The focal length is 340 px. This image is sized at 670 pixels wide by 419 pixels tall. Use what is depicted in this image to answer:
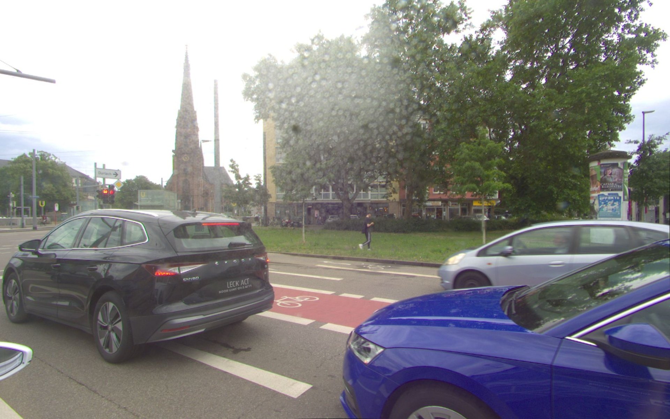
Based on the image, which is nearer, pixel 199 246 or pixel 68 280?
pixel 199 246

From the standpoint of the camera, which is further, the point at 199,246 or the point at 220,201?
the point at 220,201

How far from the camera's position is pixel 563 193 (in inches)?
889

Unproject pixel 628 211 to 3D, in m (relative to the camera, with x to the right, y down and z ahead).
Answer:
(12.75, -0.18, 14.89)

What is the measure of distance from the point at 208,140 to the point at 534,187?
22659mm

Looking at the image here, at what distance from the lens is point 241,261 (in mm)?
4005

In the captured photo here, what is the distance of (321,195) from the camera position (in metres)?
49.9

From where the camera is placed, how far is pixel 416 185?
99.8 ft

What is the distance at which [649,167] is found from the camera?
1907 cm

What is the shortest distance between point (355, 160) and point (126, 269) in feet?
83.0

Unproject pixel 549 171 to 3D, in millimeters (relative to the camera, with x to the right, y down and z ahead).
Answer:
(17623, -3489, 28166)

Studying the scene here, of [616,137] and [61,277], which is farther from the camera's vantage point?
[616,137]

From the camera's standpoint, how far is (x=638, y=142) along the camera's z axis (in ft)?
65.0

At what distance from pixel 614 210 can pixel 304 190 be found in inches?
556

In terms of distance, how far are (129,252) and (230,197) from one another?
25555 mm

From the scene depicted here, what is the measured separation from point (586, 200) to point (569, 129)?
555 cm

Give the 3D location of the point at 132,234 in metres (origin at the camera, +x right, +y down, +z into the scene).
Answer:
(-2.33, 0.20, 3.93)

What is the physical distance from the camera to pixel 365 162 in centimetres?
2752

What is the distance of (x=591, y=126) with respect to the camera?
19006 mm

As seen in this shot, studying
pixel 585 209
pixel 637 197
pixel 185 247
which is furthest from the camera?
pixel 585 209

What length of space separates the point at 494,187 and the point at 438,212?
44.7 m

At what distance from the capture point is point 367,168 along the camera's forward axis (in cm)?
2650

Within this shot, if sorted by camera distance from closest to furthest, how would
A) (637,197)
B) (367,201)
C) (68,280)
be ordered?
(68,280) < (637,197) < (367,201)
